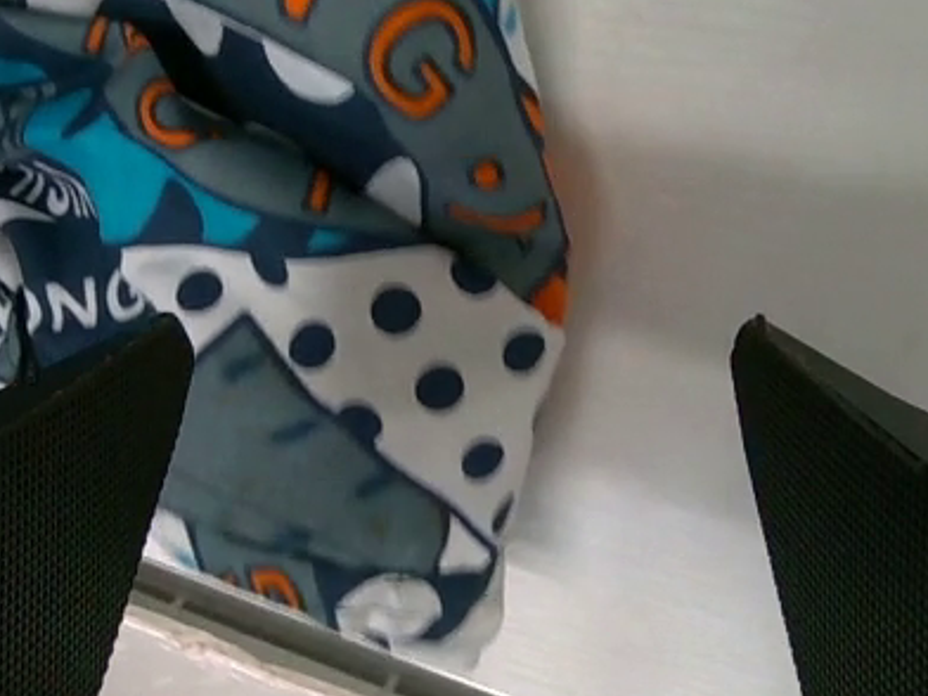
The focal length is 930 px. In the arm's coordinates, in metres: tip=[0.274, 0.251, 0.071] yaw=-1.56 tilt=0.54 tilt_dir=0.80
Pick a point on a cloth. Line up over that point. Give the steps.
Cloth: pixel (131, 13)
Where the gripper would land: (550, 217)
Gap right in the picture ≈ -0.083 m
Gap up in the picture ≈ 0.036 m
Picture right, in the arm's axes = (cos(yaw), sin(yaw)) = (cos(-1.56), sin(-1.56)) = (0.011, -1.000)
Picture up, in the arm's axes = (-sin(yaw), cos(yaw)) = (1.000, 0.011)
Move = gap right · picture right + gap up · picture up = -0.083 · (0.011, -1.000) + 0.036 · (1.000, 0.011) = (0.035, 0.083) m
New position = tip + move = (0.274, 0.251) + (0.035, 0.083) = (0.309, 0.334) m
Length of the move = √(0.035² + 0.083²) = 0.090 m
Lined up to begin with (within 0.02 m)? 0.090 ≥ 0.02, so no
